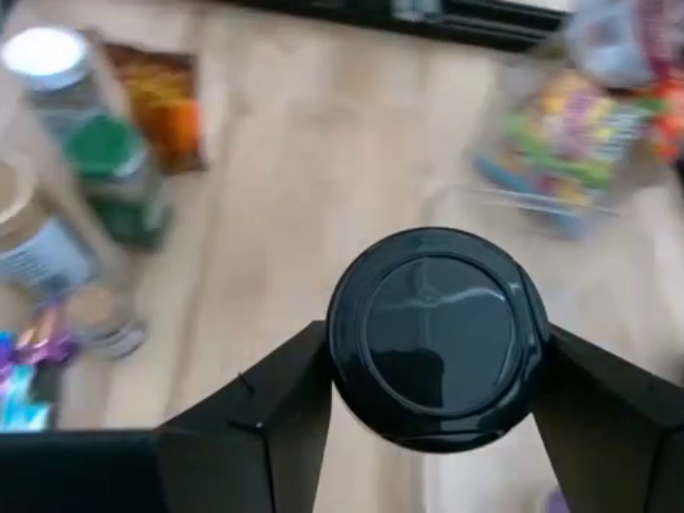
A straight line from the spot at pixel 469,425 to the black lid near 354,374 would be 2.4 cm long.
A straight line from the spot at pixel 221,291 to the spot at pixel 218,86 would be 22.4 cm long.
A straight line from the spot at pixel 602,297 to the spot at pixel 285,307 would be 29.1 cm long.
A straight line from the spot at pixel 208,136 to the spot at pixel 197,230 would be 10.2 cm long.
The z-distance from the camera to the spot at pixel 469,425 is 8.3 cm.
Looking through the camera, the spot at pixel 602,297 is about 41.1 cm away.
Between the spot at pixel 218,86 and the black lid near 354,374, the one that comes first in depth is the black lid near 354,374.
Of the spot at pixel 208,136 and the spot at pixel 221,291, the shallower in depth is the spot at pixel 221,291.
